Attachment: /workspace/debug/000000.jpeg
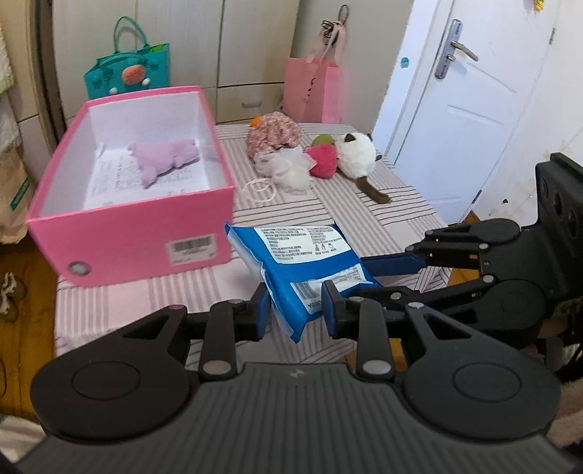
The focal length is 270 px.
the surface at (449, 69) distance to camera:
0.680 m.
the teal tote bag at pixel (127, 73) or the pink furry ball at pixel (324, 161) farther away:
The teal tote bag.
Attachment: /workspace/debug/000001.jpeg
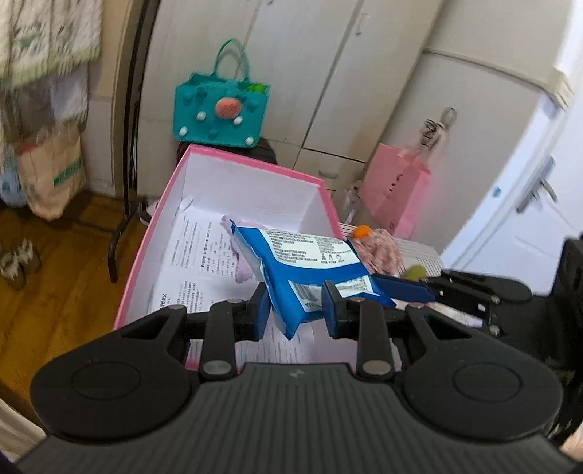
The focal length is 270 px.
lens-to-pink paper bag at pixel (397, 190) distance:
0.928 m.
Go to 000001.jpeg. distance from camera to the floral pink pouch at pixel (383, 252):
0.427 m.
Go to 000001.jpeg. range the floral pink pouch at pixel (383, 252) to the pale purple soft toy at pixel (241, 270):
0.228 m.
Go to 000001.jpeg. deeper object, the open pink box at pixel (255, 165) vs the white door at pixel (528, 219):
The white door.
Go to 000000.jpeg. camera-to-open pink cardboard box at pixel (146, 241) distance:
0.226 m.
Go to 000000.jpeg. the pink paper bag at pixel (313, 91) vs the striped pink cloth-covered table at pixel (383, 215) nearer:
The striped pink cloth-covered table.
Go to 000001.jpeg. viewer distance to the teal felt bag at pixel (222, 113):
0.773 m.
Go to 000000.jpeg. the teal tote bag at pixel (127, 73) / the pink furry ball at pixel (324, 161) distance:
0.732 m.
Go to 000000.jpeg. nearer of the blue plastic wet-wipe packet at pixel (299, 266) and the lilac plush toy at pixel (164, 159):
The blue plastic wet-wipe packet.
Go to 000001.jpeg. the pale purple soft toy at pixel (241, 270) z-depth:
0.350 m.
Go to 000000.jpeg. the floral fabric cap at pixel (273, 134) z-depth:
0.445 m.
